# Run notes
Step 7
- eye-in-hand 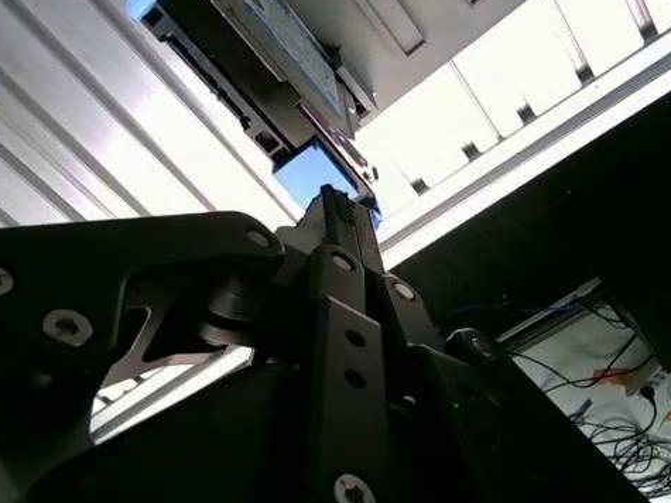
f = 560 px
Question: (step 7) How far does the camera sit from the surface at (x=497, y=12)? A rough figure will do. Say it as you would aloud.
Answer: twelve inches

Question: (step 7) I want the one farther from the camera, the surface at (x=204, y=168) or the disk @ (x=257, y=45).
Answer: the surface at (x=204, y=168)

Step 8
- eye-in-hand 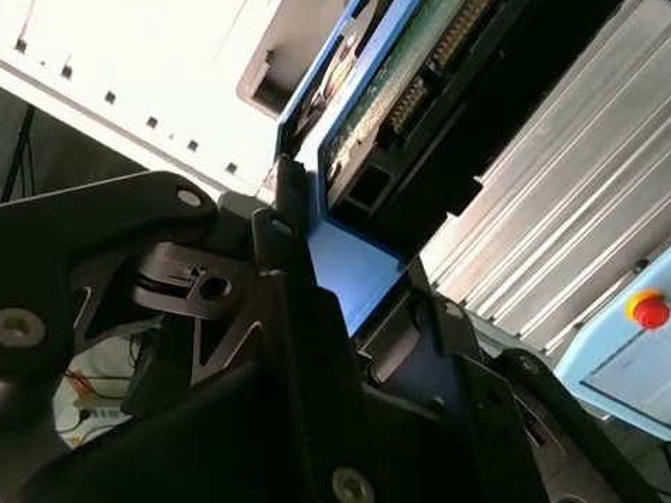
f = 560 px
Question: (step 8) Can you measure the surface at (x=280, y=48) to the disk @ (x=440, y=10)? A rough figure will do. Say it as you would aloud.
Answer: fourteen inches

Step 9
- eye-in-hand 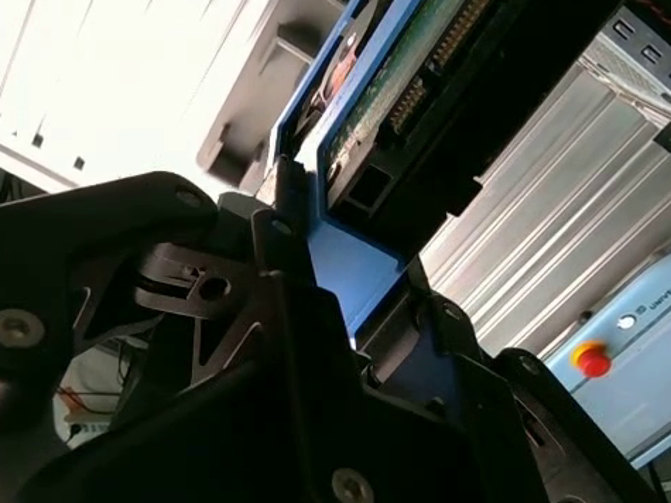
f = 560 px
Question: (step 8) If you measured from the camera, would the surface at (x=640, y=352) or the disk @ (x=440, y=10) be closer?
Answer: the disk @ (x=440, y=10)

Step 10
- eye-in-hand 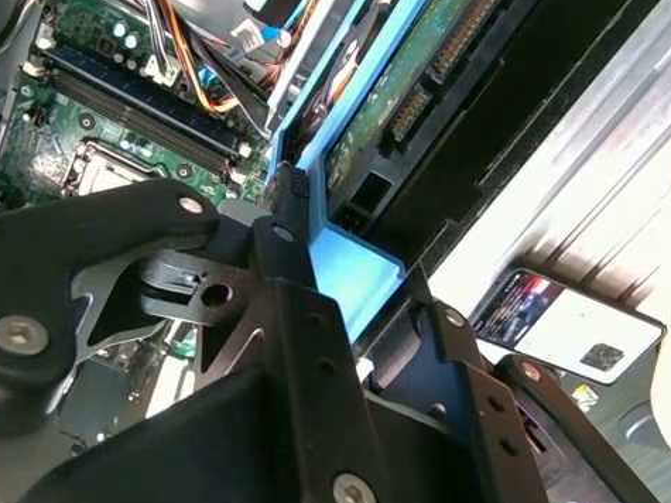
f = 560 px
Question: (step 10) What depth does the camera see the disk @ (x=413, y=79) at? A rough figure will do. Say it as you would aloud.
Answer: five inches

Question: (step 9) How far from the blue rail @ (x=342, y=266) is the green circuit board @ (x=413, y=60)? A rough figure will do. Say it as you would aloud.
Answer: two inches

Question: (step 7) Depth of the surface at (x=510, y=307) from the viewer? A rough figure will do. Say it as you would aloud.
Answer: fifty-two inches

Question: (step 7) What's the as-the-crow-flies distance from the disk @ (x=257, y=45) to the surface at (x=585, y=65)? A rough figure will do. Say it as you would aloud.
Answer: nine inches

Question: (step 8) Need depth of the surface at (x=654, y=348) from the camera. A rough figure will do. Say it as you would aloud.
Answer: twenty-three inches

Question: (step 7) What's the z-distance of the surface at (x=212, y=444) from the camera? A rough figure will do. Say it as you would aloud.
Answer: three inches

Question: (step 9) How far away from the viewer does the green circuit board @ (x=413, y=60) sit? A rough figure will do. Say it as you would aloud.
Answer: five inches

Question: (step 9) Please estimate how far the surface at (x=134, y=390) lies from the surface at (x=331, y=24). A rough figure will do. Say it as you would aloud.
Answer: forty-two inches

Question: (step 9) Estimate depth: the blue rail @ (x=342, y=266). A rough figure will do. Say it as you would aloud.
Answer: five inches

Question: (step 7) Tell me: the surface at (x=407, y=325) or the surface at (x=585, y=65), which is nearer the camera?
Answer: the surface at (x=407, y=325)

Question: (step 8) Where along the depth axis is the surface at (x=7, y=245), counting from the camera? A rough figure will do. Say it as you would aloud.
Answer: three inches

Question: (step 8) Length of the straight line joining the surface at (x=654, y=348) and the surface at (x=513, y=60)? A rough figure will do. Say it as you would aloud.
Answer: twenty-two inches

